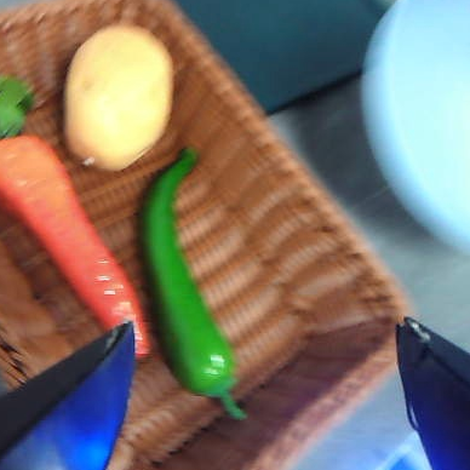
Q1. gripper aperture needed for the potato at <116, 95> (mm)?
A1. 63 mm wide.

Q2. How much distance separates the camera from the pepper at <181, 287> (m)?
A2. Its depth is about 0.299 m.

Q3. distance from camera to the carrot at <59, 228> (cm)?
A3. 29.1 cm or so.

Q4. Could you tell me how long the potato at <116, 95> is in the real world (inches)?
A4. Estimated 3.6 in.

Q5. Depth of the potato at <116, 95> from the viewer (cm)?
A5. Estimated at 31.0 cm.

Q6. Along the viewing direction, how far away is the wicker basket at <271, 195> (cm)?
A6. Around 34.3 cm.

